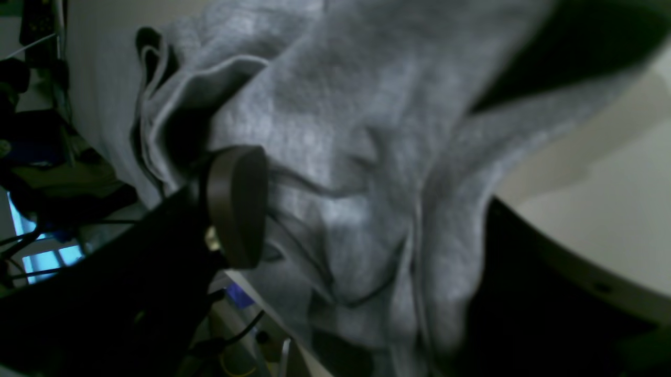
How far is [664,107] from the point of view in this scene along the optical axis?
6.3 cm

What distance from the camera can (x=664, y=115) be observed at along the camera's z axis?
63 mm
